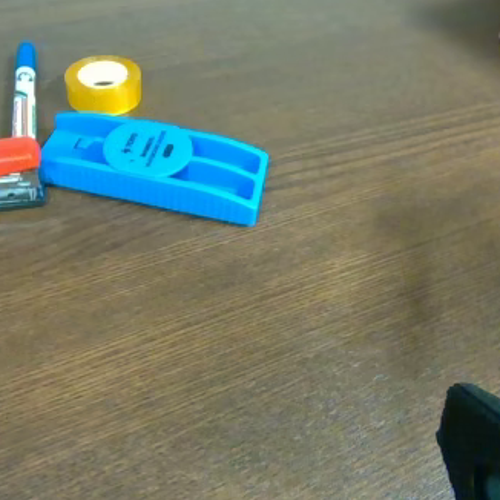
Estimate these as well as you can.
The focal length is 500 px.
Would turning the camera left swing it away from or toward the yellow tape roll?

toward

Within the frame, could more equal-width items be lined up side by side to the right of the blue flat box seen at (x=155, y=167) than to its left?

yes

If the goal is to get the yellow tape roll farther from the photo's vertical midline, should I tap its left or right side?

right

